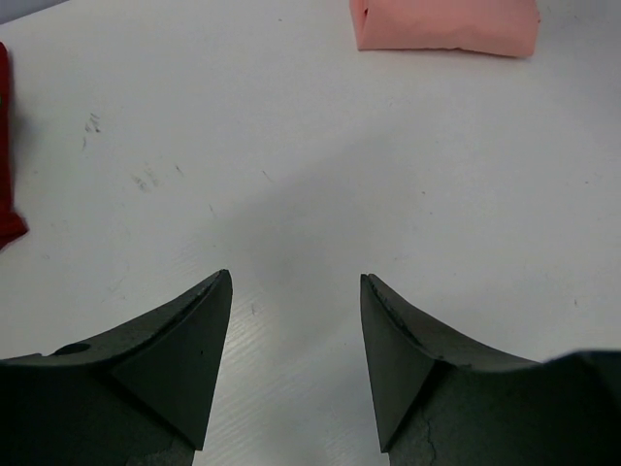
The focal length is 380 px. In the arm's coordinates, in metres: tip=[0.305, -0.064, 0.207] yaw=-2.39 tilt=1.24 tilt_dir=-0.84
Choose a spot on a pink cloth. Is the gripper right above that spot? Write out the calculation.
Pink cloth: at (488, 26)
Going straight down, the gripper lands at: (292, 334)
Gap right in the picture: about 0.214 m
Gap up in the picture: about 0.336 m
Picture right, in the arm's axes = (cos(yaw), sin(yaw)) = (cos(-2.39), sin(-2.39)) = (-0.731, -0.683)
Picture up, in the arm's axes = (-sin(yaw), cos(yaw)) = (0.683, -0.731)
Move = gap right * picture right + gap up * picture up = 0.214 * (-0.731, -0.683) + 0.336 * (0.683, -0.731) = (0.073, -0.392) m
Target = tip + move = (0.305, -0.064) + (0.073, -0.392) = (0.378, -0.456) m
Distance to move = sqrt(0.073^2 + (-0.392)^2) = 0.399 m
Lined up (within 0.02 m)? 0.399 >= 0.02, so no
